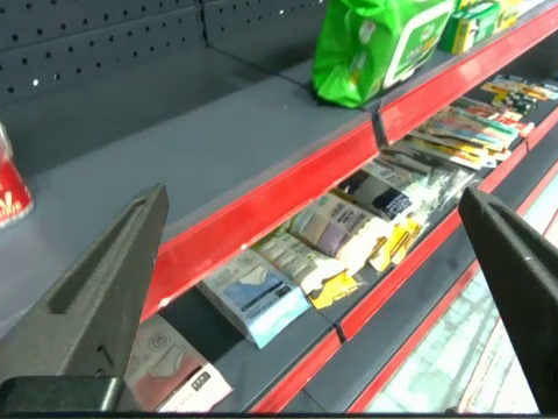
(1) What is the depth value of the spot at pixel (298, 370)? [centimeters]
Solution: 65.2 cm
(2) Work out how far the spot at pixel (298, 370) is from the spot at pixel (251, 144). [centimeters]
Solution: 44.8 cm
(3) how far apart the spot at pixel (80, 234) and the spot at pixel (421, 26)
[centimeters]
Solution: 36.5 cm
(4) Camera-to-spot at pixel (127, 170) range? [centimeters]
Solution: 34.3 cm
